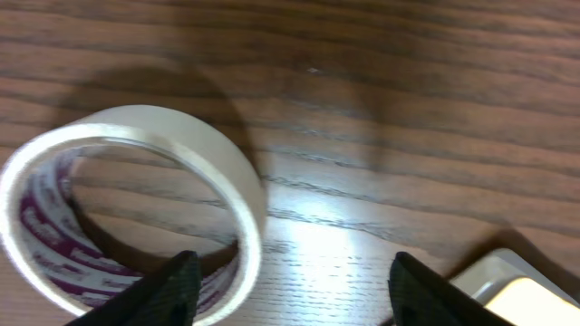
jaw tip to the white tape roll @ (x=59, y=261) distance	9.2 centimetres
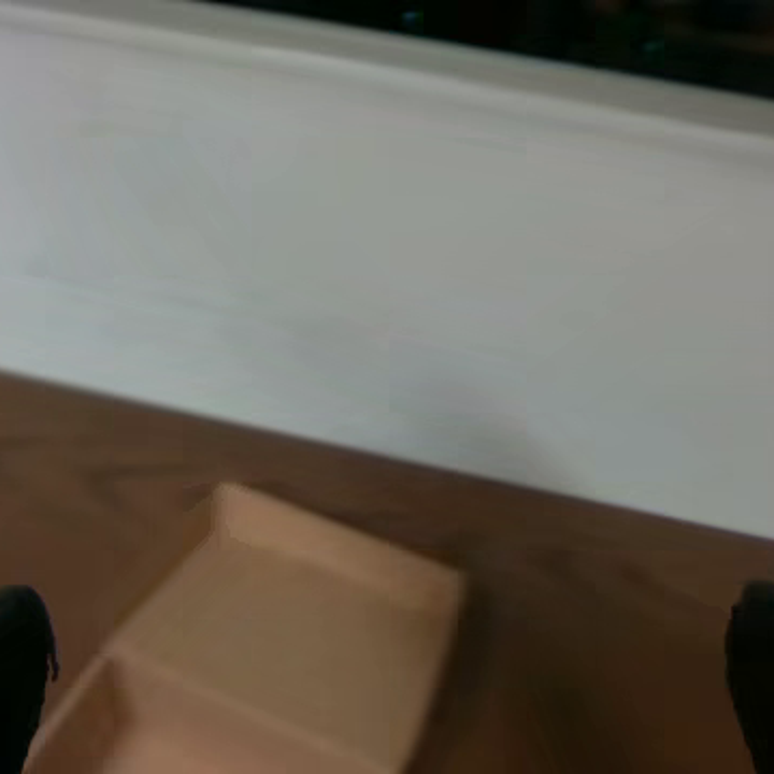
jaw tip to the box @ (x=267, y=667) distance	38.1 centimetres
